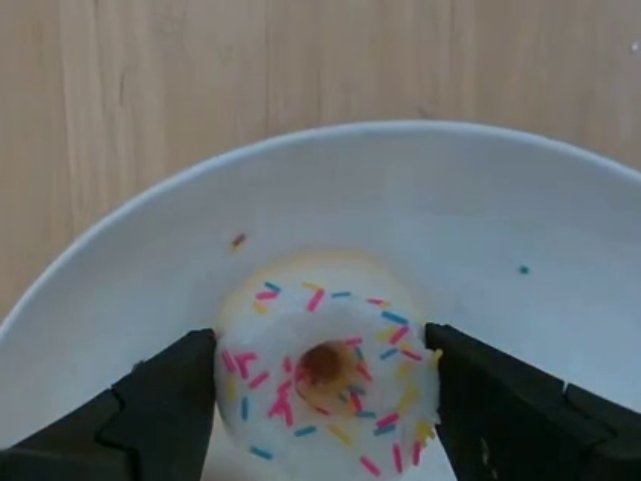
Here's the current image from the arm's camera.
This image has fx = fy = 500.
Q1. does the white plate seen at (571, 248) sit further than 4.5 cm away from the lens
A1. Yes

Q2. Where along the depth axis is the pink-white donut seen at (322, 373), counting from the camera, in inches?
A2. 4.0 in

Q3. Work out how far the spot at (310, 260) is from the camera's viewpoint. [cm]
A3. 10.1 cm

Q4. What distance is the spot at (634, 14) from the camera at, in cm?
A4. 11.2 cm

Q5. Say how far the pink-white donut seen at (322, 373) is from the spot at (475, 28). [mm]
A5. 79 mm

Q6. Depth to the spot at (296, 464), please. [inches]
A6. 3.7 in

